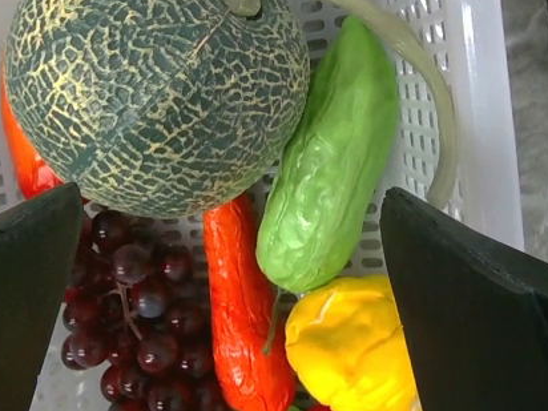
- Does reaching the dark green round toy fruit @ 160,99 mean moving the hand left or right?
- left
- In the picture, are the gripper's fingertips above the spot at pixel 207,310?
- yes
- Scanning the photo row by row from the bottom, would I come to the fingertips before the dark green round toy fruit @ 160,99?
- yes
